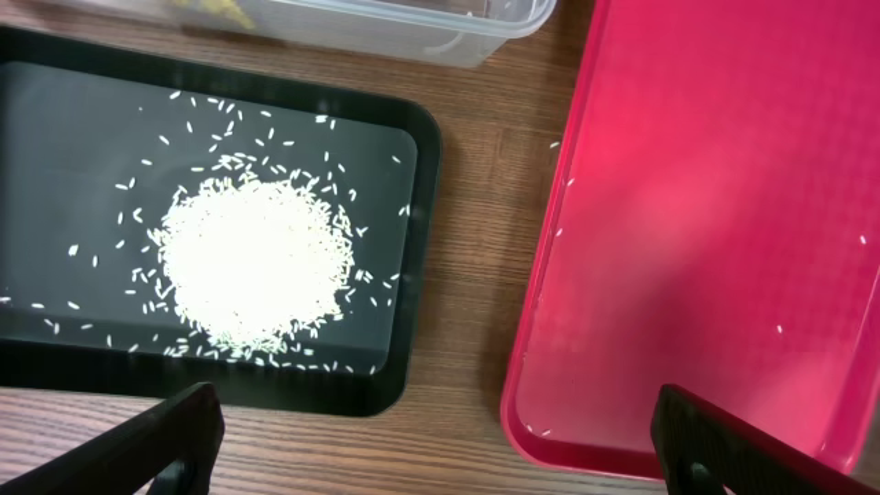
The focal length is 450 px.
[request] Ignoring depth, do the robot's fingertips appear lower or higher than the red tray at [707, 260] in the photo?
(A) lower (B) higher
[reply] (A)
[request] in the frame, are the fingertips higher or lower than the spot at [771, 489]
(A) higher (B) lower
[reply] (A)
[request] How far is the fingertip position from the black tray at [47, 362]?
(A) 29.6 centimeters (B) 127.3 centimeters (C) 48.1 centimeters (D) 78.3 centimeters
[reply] (A)
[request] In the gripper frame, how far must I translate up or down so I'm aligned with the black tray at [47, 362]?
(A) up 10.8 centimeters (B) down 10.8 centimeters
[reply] (B)
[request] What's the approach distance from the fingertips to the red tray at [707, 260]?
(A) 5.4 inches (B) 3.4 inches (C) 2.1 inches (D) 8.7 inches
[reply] (D)
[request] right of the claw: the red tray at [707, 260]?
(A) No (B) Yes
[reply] (B)
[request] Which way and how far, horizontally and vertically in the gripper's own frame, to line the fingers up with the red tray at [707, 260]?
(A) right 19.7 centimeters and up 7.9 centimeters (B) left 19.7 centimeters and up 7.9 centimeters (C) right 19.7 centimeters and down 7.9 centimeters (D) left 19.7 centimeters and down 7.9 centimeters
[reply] (C)
